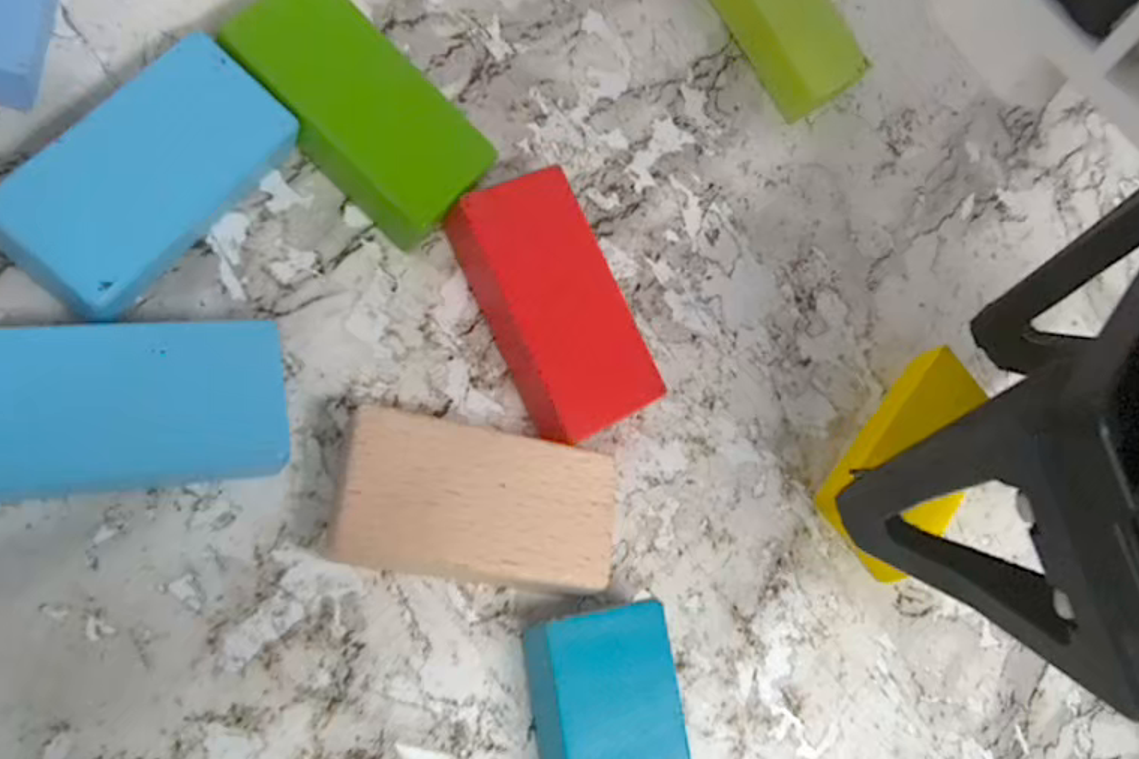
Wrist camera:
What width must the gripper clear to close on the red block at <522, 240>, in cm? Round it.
About 3 cm
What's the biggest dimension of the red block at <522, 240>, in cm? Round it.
About 6 cm
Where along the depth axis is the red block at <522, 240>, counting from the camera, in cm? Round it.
About 24 cm
